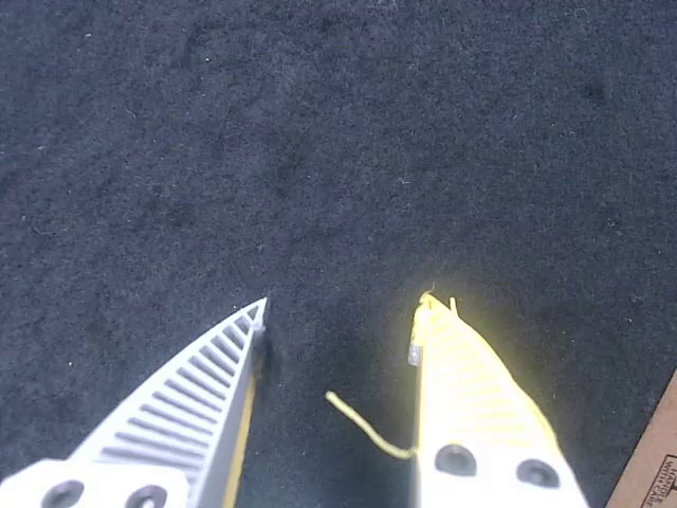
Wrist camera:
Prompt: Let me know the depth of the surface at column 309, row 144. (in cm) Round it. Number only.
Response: 19

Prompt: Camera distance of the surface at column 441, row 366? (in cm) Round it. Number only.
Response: 10

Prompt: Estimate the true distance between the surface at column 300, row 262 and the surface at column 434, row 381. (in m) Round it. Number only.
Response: 0.09

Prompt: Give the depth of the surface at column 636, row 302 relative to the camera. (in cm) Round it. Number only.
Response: 19

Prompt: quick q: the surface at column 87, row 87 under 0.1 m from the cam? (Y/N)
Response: N

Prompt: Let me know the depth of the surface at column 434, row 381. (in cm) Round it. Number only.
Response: 10

